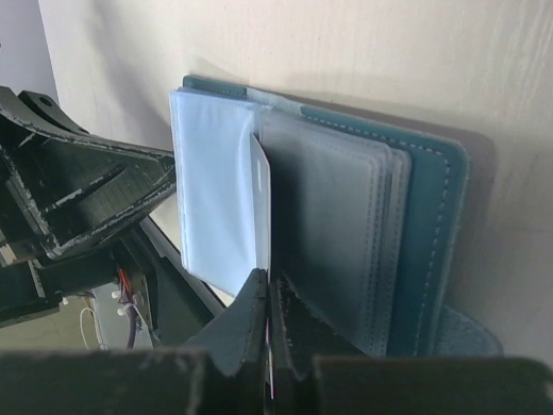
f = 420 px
Find the depth of the card holder at x=433, y=211. Use cm. Answer in a sentence.
By my estimate, the card holder at x=433, y=211 is 10.4 centimetres from the camera.
Find the depth of the spot at x=397, y=214. Use cm. Answer in a sentence.
By my estimate, the spot at x=397, y=214 is 11.1 centimetres from the camera.
Find the depth of the spot at x=134, y=366. Use cm. Answer in a sentence.
By my estimate, the spot at x=134, y=366 is 3.2 centimetres from the camera.
Find the depth of the spot at x=457, y=138. Use cm. Answer in a sentence.
By my estimate, the spot at x=457, y=138 is 10.3 centimetres from the camera.
Find the depth of the spot at x=331, y=182. Use cm. Answer in a sentence.
By my estimate, the spot at x=331, y=182 is 12.4 centimetres from the camera.
Find the depth of the spot at x=532, y=299. Use cm. Answer in a sentence.
By my estimate, the spot at x=532, y=299 is 9.6 centimetres from the camera.
How far is the spot at x=21, y=114 from me, looking through this camera? Use cm. Answer in a sentence.
The camera sees the spot at x=21, y=114 at a depth of 21.9 centimetres.
Estimate how far the spot at x=532, y=299 lies from the card holder at x=433, y=211 in the physical scene. Use cm. Answer in a sentence.
Measured in 3D, the distance from the card holder at x=433, y=211 to the spot at x=532, y=299 is 3.0 centimetres.
